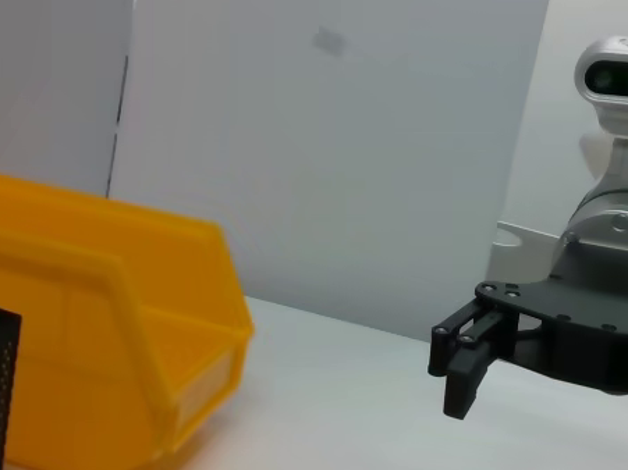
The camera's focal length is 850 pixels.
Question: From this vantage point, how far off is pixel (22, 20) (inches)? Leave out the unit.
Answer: 27

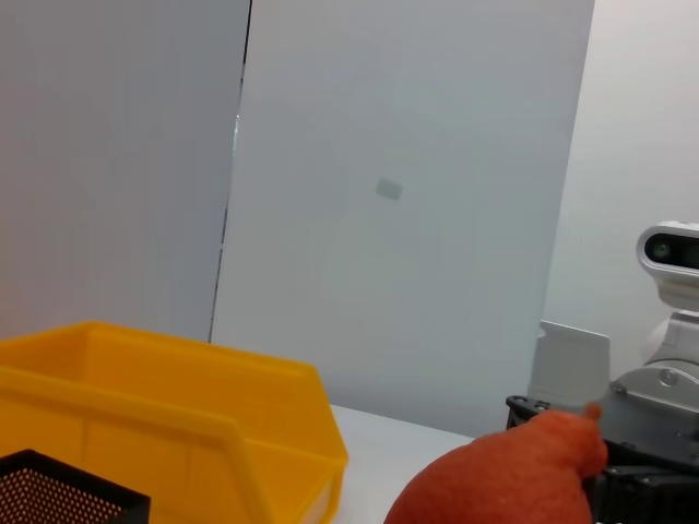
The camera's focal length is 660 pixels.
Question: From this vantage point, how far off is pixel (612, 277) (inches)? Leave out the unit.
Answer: 81

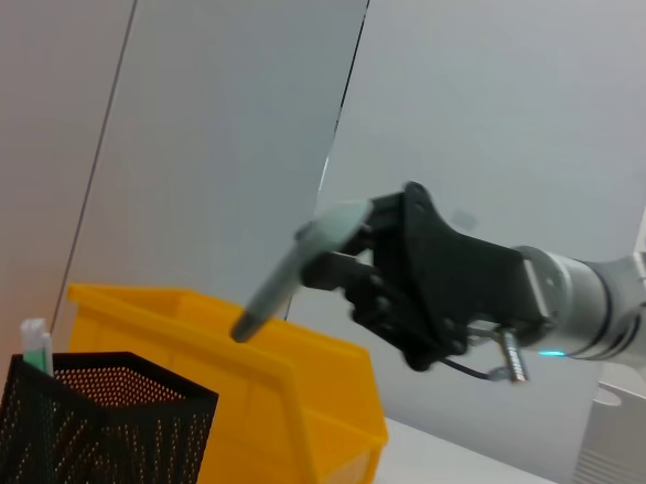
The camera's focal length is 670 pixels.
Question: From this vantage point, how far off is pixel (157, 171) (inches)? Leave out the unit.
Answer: 24

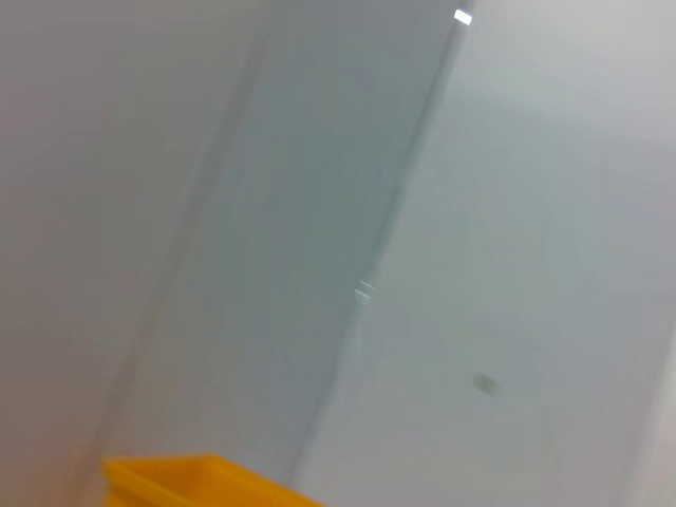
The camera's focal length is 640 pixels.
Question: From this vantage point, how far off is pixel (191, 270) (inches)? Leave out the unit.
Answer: 22

